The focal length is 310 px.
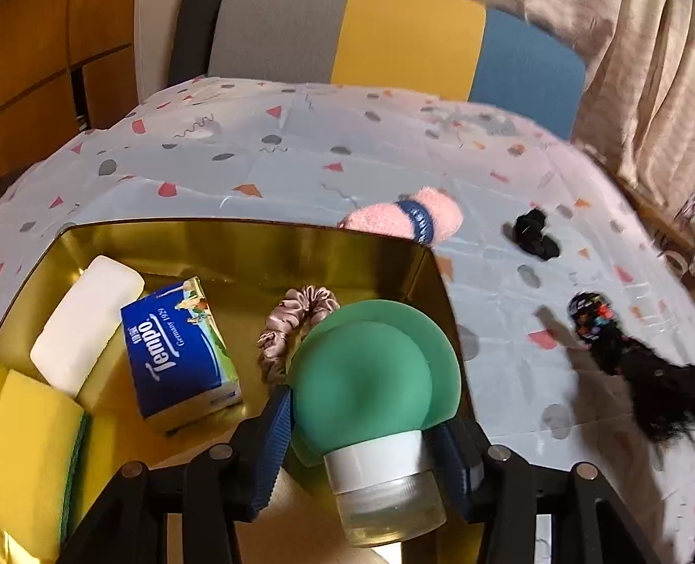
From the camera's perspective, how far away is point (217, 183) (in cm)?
29.4

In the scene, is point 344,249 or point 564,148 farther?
point 564,148

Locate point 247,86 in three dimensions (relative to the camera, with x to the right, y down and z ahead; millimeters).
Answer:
(-217, -427, 560)

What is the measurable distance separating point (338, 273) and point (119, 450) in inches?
7.02

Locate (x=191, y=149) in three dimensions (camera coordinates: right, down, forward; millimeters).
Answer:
(-202, -176, 347)

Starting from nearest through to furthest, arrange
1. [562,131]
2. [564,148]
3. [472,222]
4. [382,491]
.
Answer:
[382,491] < [472,222] < [564,148] < [562,131]

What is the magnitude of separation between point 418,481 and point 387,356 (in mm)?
41

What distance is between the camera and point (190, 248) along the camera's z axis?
0.194 m

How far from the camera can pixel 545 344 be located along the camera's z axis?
0.223 metres

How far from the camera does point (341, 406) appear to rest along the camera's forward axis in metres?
0.091

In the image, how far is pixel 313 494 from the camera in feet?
0.413

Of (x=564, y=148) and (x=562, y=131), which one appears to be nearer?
(x=564, y=148)

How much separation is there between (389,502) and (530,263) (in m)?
0.300

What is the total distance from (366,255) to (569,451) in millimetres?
203

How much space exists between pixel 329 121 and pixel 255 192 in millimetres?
245

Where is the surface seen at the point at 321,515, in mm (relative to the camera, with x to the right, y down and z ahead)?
(-12, 101, 109)

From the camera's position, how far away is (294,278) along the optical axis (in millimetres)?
211

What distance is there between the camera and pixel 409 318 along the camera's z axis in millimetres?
112

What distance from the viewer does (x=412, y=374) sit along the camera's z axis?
0.308 ft

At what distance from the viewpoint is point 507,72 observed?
66.2 cm

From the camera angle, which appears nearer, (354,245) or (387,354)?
(387,354)

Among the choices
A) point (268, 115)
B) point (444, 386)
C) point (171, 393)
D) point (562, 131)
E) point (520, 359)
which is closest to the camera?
point (444, 386)

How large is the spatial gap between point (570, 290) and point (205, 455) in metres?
0.357
